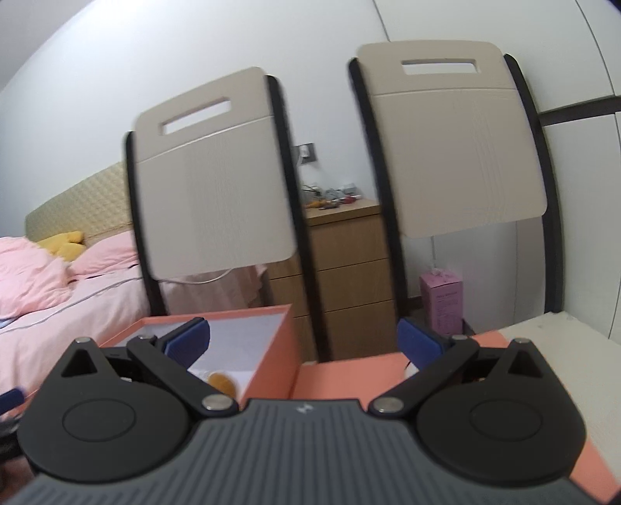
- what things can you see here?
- there's a bed with pink bedding, a wooden set of drawers, an open orange-pink box with a white inside, a small pink carton and two beige panels with slots in them.
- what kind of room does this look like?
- a bedroom
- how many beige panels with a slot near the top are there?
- there are two of them.
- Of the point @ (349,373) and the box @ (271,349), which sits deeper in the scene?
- I think the point @ (349,373).
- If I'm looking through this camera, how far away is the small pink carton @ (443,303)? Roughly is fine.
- Approximately 992 mm.
